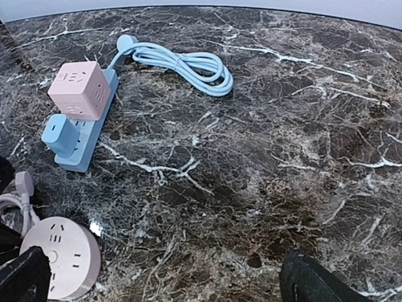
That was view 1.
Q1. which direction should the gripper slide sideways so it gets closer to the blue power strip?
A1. Left.

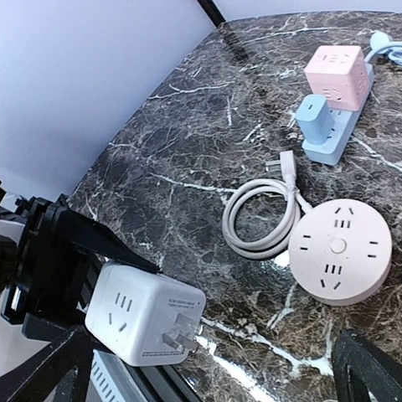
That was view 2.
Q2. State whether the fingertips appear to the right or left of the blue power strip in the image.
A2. Left.

